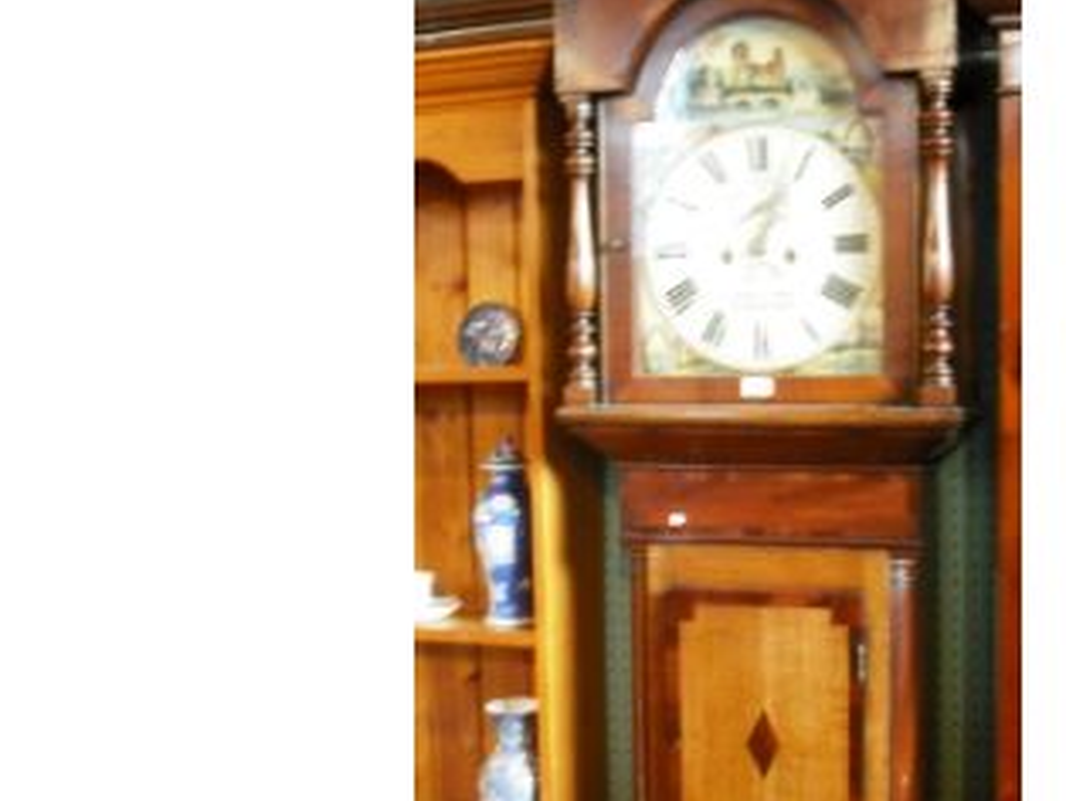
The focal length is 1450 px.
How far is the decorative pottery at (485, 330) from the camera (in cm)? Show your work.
Opposite edges: (492, 301), (492, 367)
Actual size ~ 10.6 cm
Size in the image = 367 - 301 = 66 px
Distance = focal length * actual size / size in the image = 1450 * 10.6 / 66 = 232.9 cm
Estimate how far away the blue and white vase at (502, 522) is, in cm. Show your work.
Opposite edges: (499, 442), (505, 627)
Actual size ~ 29.0 cm
Size in the image = sqrt((505 - 499)**2 + (627 - 442)**2) = 185 px
Distance = focal length * actual size / size in the image = 1450 * 29.0 / 185 = 227.3 cm
